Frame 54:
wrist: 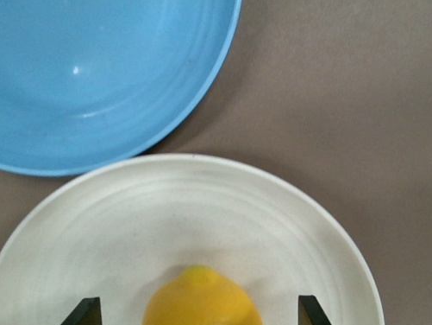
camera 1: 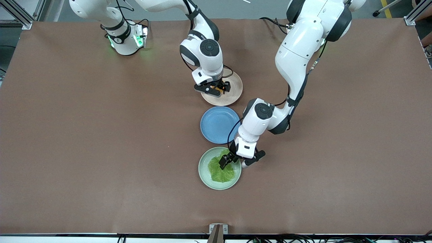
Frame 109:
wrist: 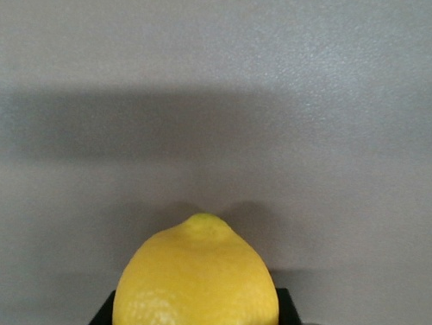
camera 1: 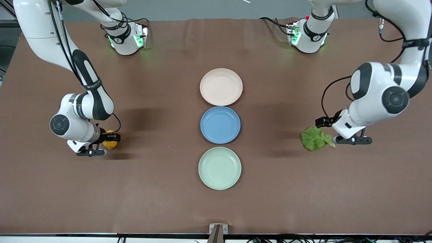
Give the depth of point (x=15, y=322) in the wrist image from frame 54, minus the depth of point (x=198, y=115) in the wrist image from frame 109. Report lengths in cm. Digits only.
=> 3.8
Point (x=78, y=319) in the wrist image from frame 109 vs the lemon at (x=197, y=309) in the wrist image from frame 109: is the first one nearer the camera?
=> no
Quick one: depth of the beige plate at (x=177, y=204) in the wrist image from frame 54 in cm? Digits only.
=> 18.9
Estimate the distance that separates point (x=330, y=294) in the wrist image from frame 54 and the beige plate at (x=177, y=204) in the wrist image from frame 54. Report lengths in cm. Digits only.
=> 10.1
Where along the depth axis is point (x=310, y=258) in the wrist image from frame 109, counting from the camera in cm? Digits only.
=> 15.8
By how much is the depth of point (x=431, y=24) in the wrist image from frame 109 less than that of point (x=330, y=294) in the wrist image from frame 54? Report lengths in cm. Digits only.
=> 4.9
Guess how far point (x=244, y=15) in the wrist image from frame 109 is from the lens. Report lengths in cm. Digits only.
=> 13.8
